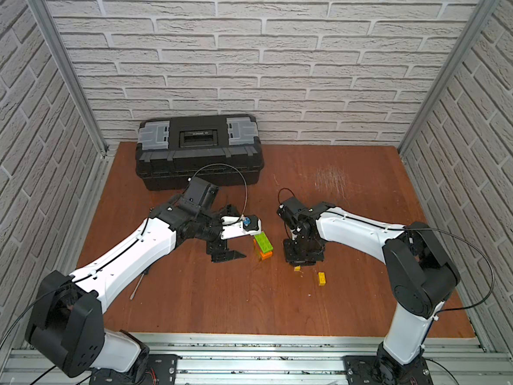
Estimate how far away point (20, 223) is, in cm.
79.8
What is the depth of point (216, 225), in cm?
70.9
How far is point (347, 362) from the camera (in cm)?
76.8
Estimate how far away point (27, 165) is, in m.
0.821
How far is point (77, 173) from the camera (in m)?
1.093
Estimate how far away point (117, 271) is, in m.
0.473
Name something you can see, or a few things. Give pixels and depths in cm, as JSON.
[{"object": "black plastic toolbox", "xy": [212, 150], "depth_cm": 98.3}]
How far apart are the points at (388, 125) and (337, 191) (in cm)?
34.0
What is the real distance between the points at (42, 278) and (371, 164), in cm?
116.6
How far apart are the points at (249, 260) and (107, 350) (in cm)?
48.4
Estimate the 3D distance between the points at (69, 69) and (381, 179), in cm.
111.5
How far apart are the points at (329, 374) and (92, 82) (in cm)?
110.1
